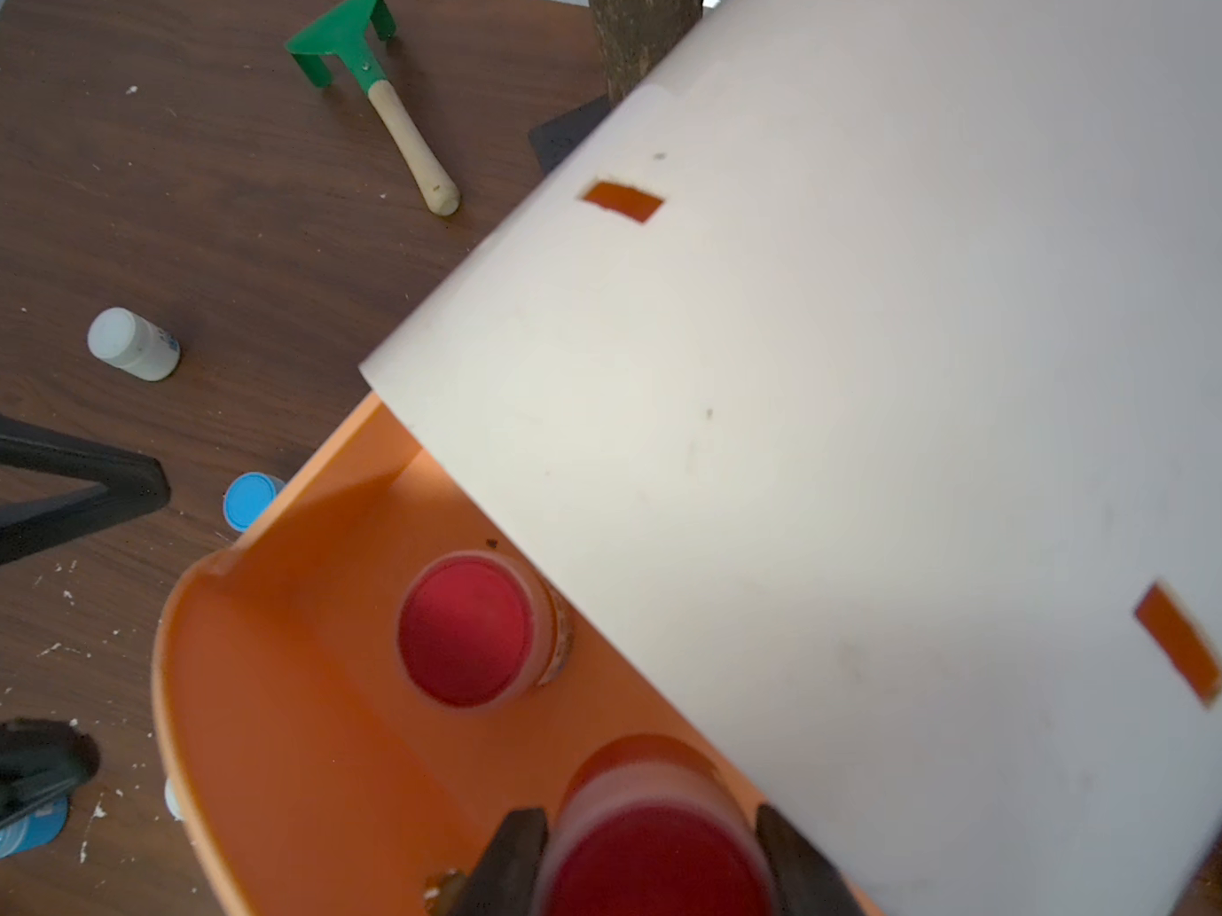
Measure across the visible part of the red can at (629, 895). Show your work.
Actual size ≈ 2.8 cm
Edge pixels: (534, 895), (775, 895)
Size in pixels = 775 - 534 = 241 px
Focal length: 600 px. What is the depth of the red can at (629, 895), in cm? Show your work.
Distance from the camera = focal length × actual size / size in pixels = 600 × 2.8 / 241 = 7.0 cm
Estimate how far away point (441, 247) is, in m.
0.413
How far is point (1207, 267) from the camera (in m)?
0.100
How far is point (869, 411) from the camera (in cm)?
9.5
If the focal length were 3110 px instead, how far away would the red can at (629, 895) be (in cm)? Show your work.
Distance from the camera = focal length × actual size / size in pixels = 3110 × 2.8 / 241 = 36.1 cm
